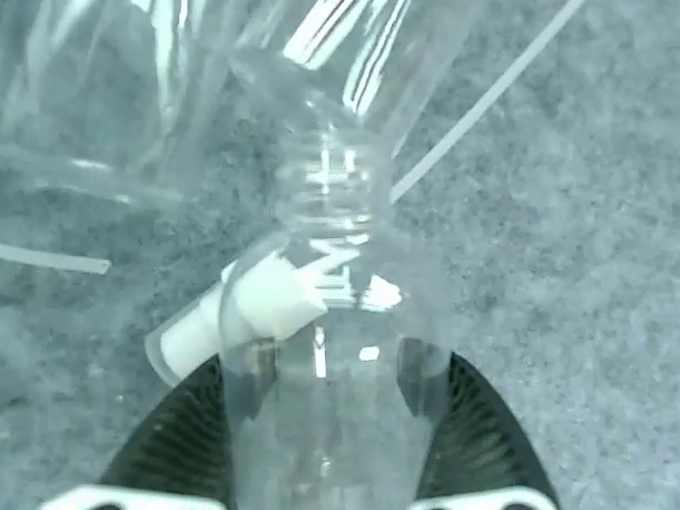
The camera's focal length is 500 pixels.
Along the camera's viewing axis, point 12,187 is 12.1 centimeters out.
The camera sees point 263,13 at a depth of 12.6 centimeters.
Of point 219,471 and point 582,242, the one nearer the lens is point 219,471.
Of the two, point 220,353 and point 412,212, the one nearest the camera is point 220,353.
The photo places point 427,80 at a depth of 12.9 centimeters.
